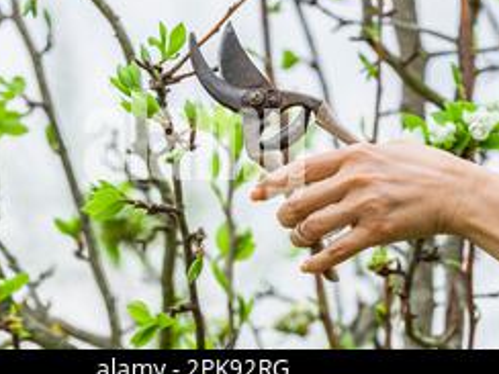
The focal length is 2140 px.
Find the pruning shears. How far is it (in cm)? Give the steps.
Location: (262, 109)
Endpoints: (193, 35), (336, 281)
Size in the image = √((336 - 193)² + (281 - 35)²) = 285 px
Actual size ≈ 19.5 cm
Depth = focal length · actual size / size in the image = 2140 · 19.5 / 285 = 146.4 cm
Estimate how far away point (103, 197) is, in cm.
164.1
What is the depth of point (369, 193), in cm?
137.3
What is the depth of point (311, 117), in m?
1.494
